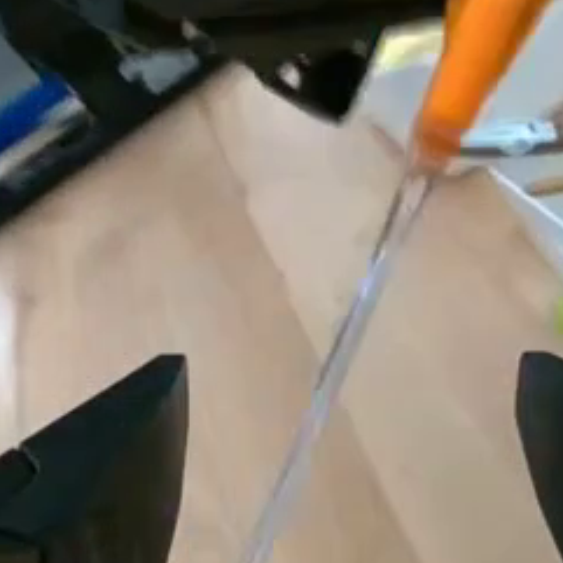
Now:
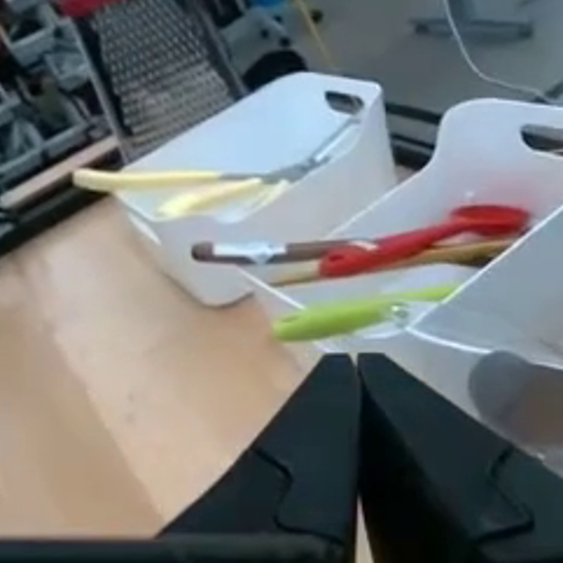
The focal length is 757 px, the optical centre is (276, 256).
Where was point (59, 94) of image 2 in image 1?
out of view
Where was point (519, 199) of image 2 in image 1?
out of view
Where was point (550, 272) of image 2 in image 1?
out of view
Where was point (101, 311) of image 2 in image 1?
[299, 173]
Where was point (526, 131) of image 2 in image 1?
out of view
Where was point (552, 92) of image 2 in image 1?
out of view
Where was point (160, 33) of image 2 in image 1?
out of view
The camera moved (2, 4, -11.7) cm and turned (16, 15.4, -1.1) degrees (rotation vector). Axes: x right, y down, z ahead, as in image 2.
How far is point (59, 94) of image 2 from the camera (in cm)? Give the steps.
Match in image 1: out of view, so can't triangulate
Depth ≈ 243.4 cm
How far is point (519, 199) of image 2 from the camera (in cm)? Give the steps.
Match in image 1: out of view, so can't triangulate
Depth ≈ 47.9 cm
